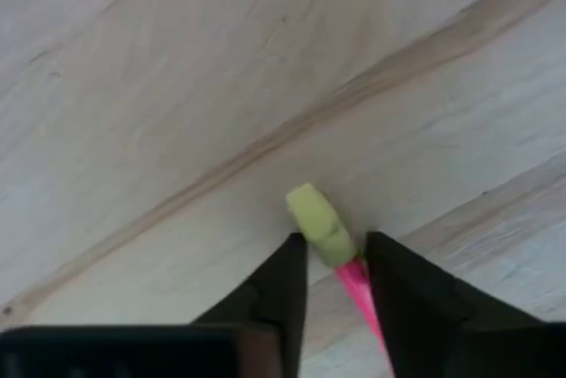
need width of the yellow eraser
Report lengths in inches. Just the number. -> 0.4
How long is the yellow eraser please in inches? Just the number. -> 1.0
